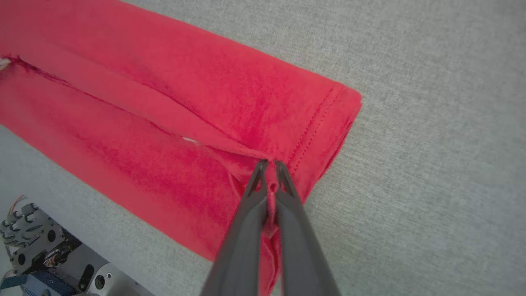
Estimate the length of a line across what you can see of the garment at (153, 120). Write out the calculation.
True size ≈ 14.4 cm
Edges: (120, 204), (191, 26)
Size in the image = sqrt((191 - 120)^2 + (204 - 26)^2) = 192 px
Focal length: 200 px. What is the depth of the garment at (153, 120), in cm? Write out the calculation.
Distance from the camera = focal length * true size / size in the image = 200 * 14.4 / 192 = 15.0 cm
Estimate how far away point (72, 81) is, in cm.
15.6
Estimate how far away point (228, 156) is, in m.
0.128
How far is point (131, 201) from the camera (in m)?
0.152
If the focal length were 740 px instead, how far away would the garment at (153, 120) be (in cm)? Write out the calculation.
Distance from the camera = focal length * true size / size in the image = 740 * 14.4 / 192 = 55.5 cm
